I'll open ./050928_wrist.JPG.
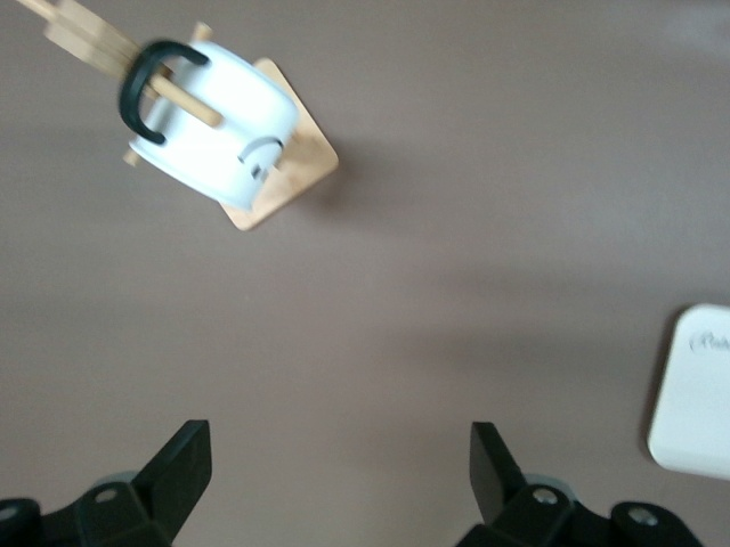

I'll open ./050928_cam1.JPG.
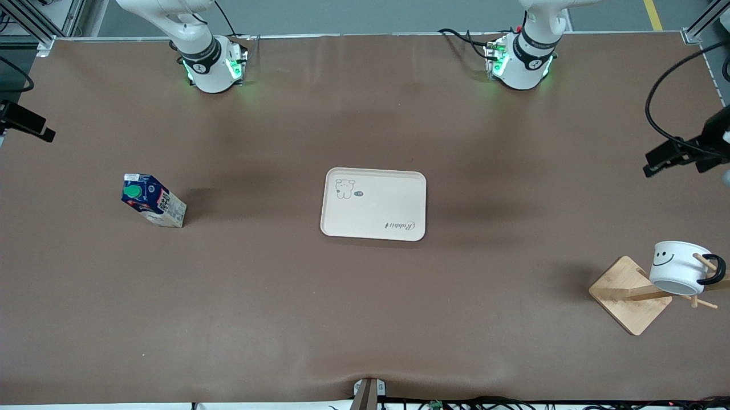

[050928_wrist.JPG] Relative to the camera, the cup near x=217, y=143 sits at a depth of 29 cm.
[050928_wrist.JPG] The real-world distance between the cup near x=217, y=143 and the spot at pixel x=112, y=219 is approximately 39 cm.
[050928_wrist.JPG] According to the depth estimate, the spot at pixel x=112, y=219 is 59 cm from the camera.
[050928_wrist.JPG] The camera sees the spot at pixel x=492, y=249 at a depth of 58 cm.
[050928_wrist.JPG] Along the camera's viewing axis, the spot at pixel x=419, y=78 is 56 cm out.
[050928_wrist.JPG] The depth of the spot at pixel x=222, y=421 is 62 cm.
